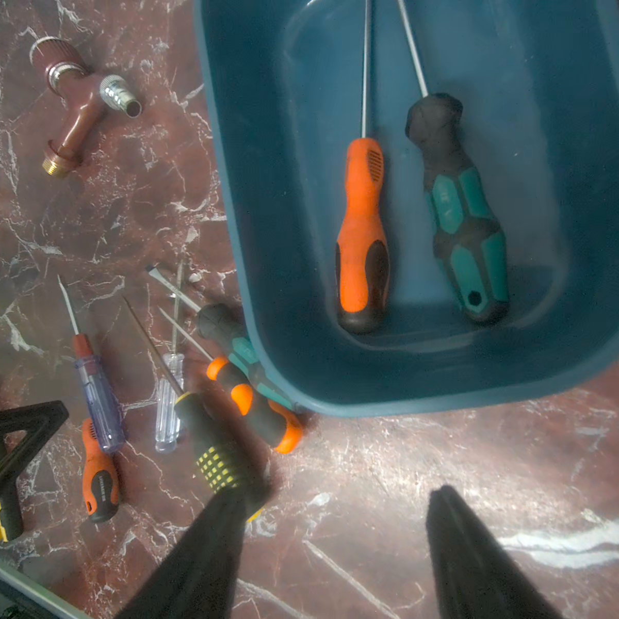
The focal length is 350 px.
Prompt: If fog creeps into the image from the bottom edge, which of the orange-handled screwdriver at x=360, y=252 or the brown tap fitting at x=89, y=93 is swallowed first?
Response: The orange-handled screwdriver

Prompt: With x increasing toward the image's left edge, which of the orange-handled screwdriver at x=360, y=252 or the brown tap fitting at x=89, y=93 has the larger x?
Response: The brown tap fitting

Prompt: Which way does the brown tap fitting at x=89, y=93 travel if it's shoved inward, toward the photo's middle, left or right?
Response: Right

